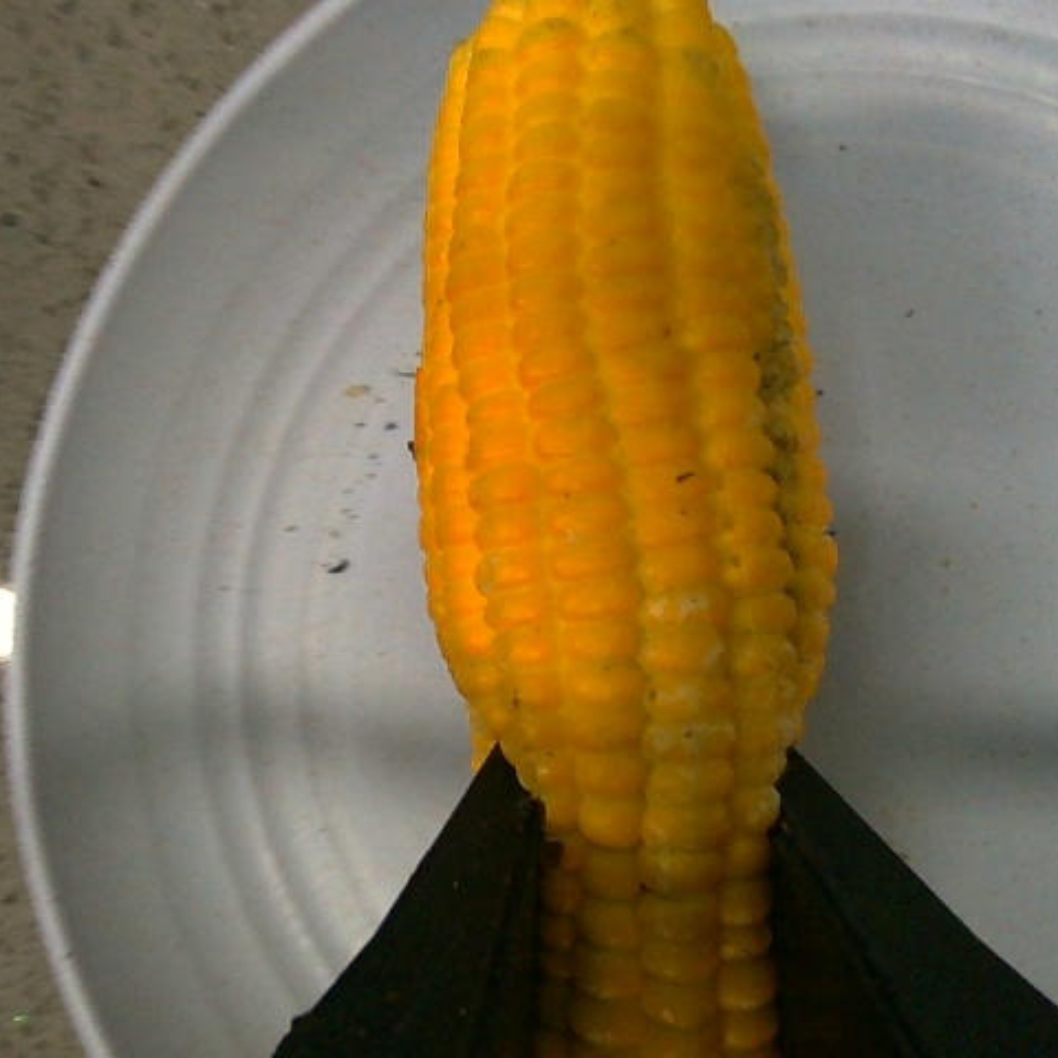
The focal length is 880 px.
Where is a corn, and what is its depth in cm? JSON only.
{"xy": [624, 530], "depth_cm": 7.7}
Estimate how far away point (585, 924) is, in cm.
7.1
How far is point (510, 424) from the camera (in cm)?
8.1
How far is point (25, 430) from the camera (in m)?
0.155
